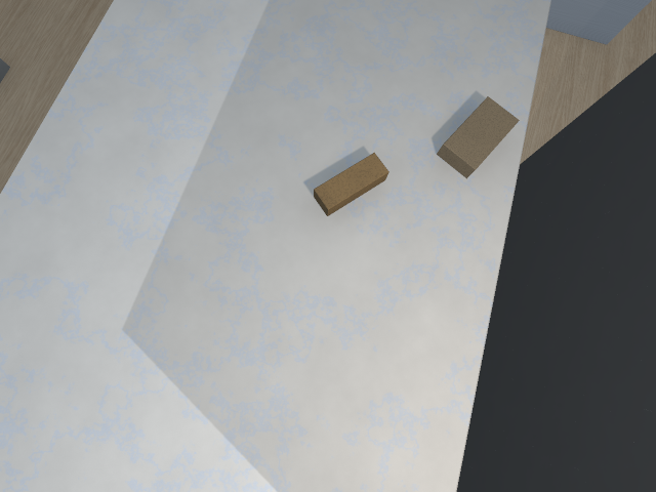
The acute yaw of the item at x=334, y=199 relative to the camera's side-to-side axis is 34 degrees.
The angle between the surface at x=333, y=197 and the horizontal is 1 degree.
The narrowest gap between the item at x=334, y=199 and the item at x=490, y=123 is 7.6 cm.
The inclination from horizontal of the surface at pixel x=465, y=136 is 0 degrees.
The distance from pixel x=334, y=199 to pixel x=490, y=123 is 21.7 cm.
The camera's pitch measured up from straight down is 14 degrees.
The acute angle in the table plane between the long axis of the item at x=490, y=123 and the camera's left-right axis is 48 degrees.
